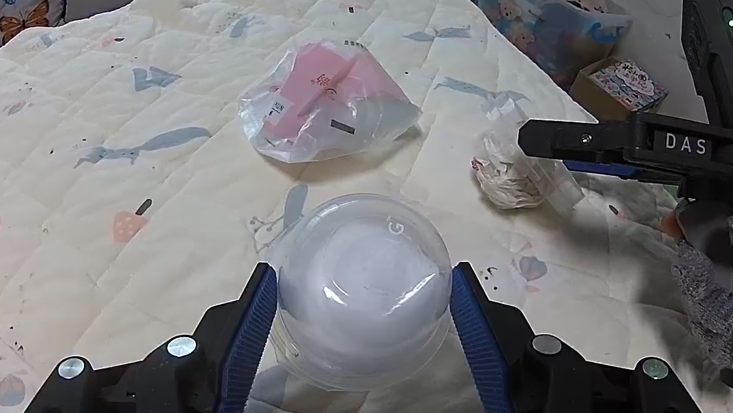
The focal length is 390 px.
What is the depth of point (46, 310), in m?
0.155
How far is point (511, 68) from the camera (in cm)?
37.6
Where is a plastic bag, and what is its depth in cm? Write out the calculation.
Location: (328, 102)
Opposite edges: (271, 157), (378, 63)
Size in the image = √((378 − 271)² + (157 − 63)²) = 142 px
True size ≈ 9.2 cm
Depth = focal length × true size / size in the image = 390 × 9.2 / 142 = 25.3 cm
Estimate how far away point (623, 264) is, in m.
0.219
